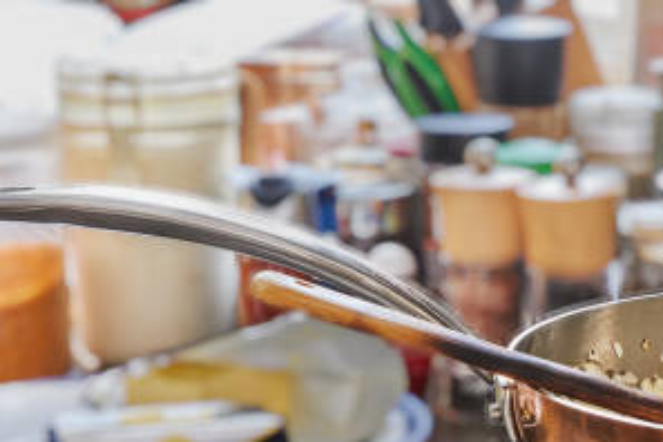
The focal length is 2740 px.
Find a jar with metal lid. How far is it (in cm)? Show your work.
Position in the image: (152, 155)
Opposite edges: (148, 56), (150, 351)
Span in the image = sqrt((150 - 148)^2 + (351 - 56)^2) = 295 px
Physical span: about 16.9 cm
Depth = focal length * physical span / span in the image = 2740 * 16.9 / 295 = 157.0 cm
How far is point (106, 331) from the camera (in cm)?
158.6
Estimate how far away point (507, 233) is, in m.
1.505
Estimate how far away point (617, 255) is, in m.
1.504
